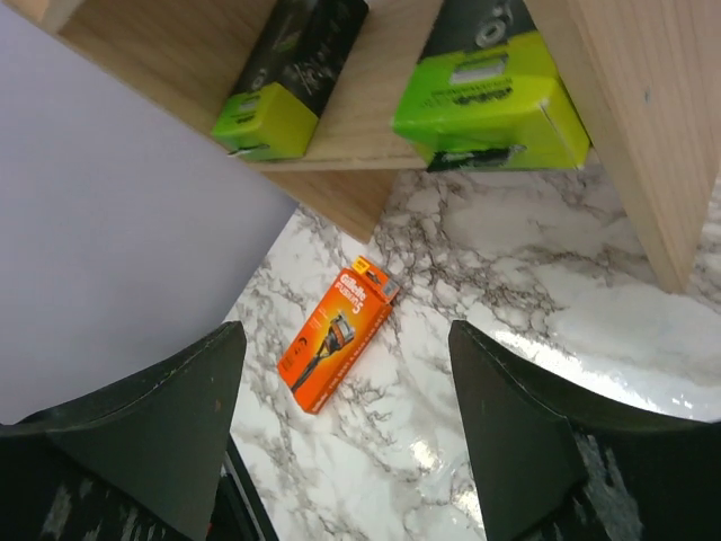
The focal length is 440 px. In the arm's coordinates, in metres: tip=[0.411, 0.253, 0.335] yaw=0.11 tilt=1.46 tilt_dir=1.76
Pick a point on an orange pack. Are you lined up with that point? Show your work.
Orange pack: pixel (339, 329)
Going straight down, the gripper lands at: (598, 456)
Gap right in the image: about -0.266 m
Gap up in the image: about 0.185 m
Image right, in the arm's axes = (cos(yaw), sin(yaw)) = (cos(0.11), sin(0.11)) = (0.994, 0.110)
Image up, in the arm's axes = (-sin(yaw), cos(yaw)) = (-0.110, 0.994)
Move = gap right * image right + gap up * image up = -0.266 * (0.994, 0.110) + 0.185 * (-0.110, 0.994) = (-0.285, 0.155) m
Goal = tip + move = (0.411, 0.253) + (-0.285, 0.155) = (0.126, 0.408) m
Length of the move = sqrt((-0.285)^2 + 0.155^2) = 0.324 m
Lined up (within 0.02 m)? 0.324 >= 0.02, so no
